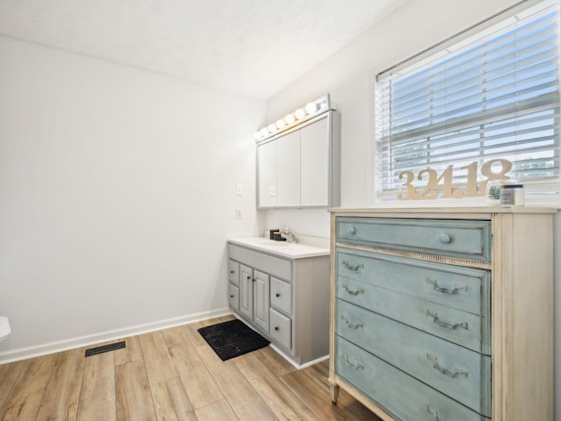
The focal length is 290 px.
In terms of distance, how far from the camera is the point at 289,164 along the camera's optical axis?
2781mm

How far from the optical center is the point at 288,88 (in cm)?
300

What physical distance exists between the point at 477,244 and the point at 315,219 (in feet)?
5.30

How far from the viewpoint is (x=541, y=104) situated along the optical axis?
1317 mm

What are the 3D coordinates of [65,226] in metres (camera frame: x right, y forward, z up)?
(-1.78, 2.37, -0.13)

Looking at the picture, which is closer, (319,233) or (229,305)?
(319,233)

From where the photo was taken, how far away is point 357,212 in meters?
1.53

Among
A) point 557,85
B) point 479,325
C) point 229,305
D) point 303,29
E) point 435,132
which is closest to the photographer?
point 479,325

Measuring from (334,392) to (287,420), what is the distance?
0.31 metres

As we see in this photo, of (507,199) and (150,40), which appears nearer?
(507,199)

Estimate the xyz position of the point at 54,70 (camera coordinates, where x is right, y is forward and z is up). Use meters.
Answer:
(-1.83, 2.32, 1.14)

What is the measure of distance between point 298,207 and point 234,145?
3.58ft

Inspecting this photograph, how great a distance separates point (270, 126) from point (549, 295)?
8.21 ft

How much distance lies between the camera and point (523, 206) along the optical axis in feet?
3.65

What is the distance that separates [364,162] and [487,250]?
4.05 feet

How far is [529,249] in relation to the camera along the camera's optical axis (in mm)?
1111

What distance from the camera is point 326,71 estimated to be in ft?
8.20

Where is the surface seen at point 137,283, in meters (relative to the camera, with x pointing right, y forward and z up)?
(-1.33, 2.66, -0.68)

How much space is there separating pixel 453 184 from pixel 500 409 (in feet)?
3.43

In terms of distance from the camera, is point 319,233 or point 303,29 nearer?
point 303,29

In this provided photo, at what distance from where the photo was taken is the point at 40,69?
7.45 feet

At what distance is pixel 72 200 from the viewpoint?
7.84 ft

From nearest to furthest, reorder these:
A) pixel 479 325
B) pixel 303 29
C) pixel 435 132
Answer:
pixel 479 325 < pixel 435 132 < pixel 303 29
